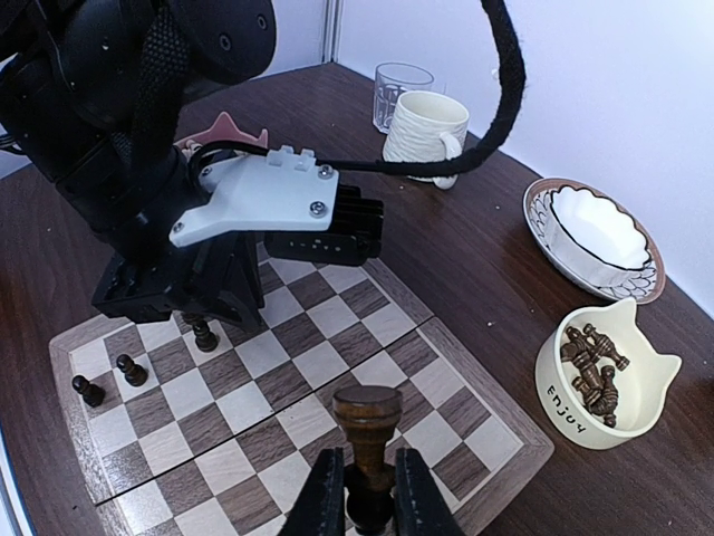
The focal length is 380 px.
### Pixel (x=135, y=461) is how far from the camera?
About 19.0 cm.

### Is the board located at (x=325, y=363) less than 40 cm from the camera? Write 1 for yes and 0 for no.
1

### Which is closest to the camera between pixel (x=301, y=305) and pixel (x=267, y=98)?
Pixel (x=301, y=305) is the nearer one.

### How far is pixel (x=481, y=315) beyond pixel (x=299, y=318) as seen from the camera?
I'd say 5.4 cm.

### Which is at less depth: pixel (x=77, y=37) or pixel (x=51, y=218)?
pixel (x=77, y=37)

